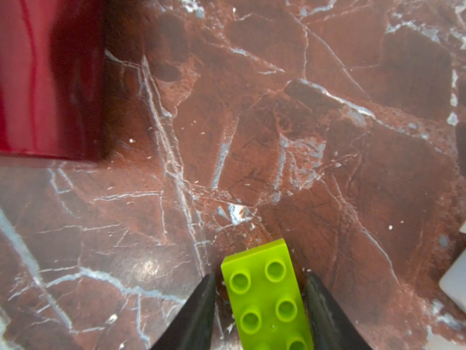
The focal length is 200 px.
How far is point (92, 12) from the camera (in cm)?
8.5
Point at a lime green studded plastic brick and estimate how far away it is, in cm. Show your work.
Pixel: (258, 272)
Edge pixels: (233, 311), (300, 293)
Apparent size = sqrt((300 - 233)^2 + (311 - 293)^2) = 69 px
Physical size: about 3.1 cm
Distance = focal length * physical size / apparent size = 200 * 3.1 / 69 = 9.0 cm
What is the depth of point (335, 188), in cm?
10.1
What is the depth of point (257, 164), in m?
0.10
